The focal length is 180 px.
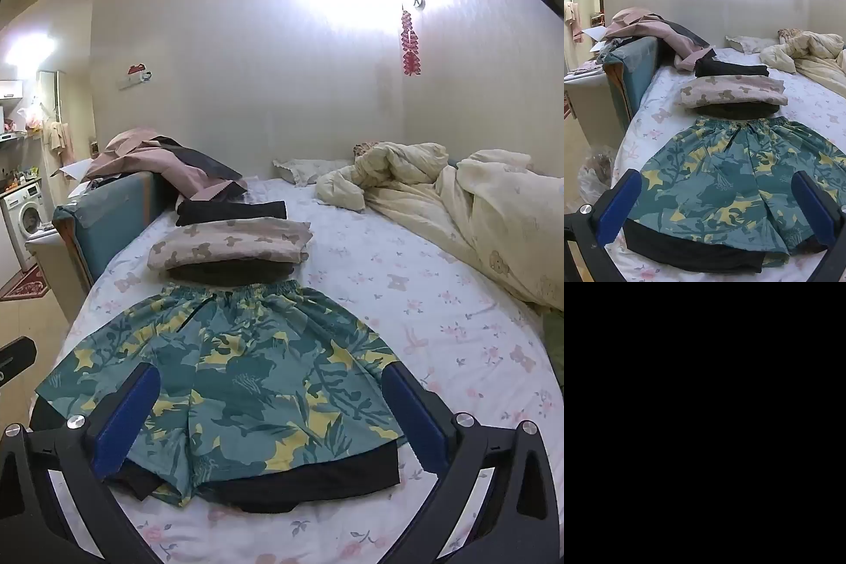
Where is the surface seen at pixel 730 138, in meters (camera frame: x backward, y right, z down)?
(-0.432, 0.063, -0.006)

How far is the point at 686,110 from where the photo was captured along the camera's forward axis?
55.1 cm

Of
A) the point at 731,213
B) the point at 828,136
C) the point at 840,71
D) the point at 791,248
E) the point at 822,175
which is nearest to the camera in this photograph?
the point at 791,248

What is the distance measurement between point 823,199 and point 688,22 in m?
1.592

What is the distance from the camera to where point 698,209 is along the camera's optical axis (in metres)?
0.287

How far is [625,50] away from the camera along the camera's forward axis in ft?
1.413

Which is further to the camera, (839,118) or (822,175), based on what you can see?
(839,118)

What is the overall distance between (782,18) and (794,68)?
87.9 centimetres

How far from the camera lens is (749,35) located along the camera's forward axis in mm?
1386

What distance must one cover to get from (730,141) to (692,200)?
0.180 metres

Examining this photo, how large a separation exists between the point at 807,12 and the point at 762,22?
1.858ft

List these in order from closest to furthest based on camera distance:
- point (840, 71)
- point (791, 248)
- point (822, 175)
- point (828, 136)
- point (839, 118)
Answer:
point (791, 248)
point (822, 175)
point (828, 136)
point (839, 118)
point (840, 71)

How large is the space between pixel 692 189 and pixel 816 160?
0.986ft

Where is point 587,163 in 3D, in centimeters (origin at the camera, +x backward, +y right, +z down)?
(-79.4, -63.0, 13.8)

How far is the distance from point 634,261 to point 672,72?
2.648 feet

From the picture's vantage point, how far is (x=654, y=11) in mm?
1151

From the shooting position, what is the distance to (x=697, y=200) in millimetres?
301

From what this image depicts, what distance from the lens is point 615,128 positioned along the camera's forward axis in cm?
73.6

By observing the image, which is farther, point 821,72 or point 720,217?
point 821,72

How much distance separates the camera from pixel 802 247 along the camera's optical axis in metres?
0.218

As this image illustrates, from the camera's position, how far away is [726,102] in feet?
1.586

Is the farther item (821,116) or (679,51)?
(679,51)

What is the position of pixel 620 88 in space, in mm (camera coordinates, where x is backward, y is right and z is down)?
(-431, -233, -139)
